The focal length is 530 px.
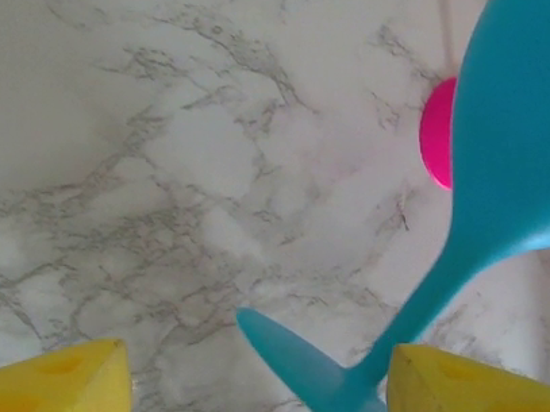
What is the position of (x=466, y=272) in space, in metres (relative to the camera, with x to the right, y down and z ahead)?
(0.050, 0.017, 0.139)

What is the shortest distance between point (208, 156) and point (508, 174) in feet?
0.503

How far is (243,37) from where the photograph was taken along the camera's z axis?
26.0cm

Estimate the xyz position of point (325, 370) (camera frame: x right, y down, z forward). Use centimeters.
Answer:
(1.3, 4.2, 13.5)

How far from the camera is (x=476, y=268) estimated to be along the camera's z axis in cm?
13.8

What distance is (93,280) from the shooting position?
0.230 metres

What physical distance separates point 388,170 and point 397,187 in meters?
0.013

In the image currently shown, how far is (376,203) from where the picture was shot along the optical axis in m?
0.322

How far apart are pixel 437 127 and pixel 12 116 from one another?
24.9 centimetres

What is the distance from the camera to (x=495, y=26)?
134mm

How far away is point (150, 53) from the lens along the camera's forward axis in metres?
0.234

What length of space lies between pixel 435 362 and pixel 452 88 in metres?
0.297

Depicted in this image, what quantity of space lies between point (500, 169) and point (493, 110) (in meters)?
0.015

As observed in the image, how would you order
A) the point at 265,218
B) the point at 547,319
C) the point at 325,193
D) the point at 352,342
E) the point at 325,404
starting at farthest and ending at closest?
the point at 547,319 → the point at 352,342 → the point at 325,193 → the point at 265,218 → the point at 325,404

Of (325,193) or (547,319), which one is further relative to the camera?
(547,319)

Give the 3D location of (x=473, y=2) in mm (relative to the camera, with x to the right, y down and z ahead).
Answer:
(131, -135, 353)

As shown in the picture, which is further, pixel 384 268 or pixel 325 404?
pixel 384 268

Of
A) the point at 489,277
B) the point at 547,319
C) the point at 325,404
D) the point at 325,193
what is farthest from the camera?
the point at 547,319

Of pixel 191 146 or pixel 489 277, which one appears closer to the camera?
pixel 191 146

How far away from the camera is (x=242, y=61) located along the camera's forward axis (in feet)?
0.855

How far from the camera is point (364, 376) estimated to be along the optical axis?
0.461ft

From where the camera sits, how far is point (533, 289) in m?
0.432

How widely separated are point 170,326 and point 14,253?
81 millimetres
